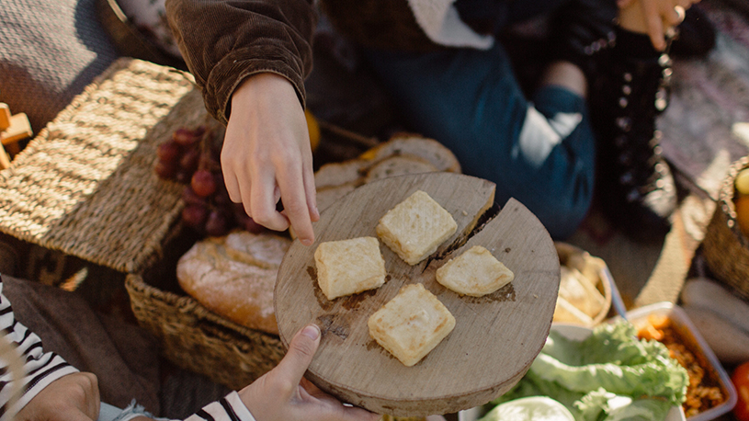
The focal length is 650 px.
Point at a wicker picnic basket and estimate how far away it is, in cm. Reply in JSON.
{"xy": [126, 212], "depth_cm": 67.7}
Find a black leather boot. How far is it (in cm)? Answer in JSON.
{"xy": [632, 138], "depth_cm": 86.3}
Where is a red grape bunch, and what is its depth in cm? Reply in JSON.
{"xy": [201, 181], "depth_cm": 66.2}
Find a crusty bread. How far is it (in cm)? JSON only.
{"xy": [235, 276], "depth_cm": 63.6}
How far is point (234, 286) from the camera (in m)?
0.63
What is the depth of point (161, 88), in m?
0.77
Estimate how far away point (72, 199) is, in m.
0.67
